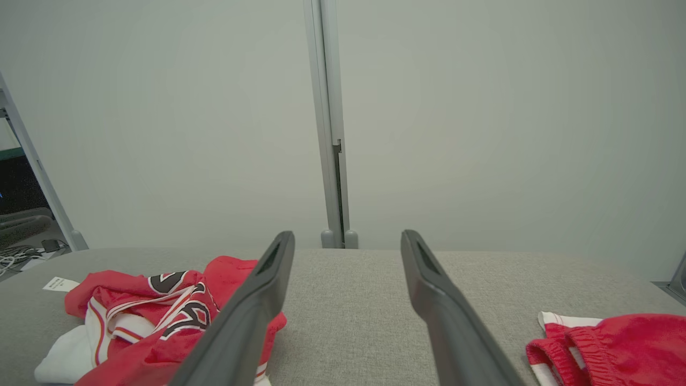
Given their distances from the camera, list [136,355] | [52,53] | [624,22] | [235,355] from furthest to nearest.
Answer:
[52,53]
[624,22]
[136,355]
[235,355]

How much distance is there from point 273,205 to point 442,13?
2.082ft

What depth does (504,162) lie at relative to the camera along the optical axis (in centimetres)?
63.9

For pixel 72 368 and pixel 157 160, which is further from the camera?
pixel 157 160

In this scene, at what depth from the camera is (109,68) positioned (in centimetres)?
70.1

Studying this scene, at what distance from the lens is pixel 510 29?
0.55 metres

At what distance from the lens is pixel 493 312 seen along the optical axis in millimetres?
283

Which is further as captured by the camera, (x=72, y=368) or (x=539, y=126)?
(x=539, y=126)

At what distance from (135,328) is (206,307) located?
3.27 inches

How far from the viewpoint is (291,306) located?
0.31 meters

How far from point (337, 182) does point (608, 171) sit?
66.2 centimetres

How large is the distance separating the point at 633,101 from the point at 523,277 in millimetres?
551

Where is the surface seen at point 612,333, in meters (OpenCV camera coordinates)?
(0.214, 0.111, 0.197)

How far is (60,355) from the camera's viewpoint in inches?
10.26

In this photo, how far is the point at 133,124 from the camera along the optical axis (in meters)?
0.75

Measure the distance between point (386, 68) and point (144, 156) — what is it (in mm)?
739

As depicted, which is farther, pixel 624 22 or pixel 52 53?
pixel 52 53

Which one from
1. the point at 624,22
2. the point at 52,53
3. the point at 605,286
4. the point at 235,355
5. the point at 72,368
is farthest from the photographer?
the point at 52,53

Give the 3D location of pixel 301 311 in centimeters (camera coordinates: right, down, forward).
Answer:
(-4.6, 13.6, 30.2)

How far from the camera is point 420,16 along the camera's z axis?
1.855ft

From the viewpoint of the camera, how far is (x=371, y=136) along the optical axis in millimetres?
673

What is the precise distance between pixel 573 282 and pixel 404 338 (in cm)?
24.1

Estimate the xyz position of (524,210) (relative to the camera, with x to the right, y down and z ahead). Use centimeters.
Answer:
(47.2, 4.7, 67.2)
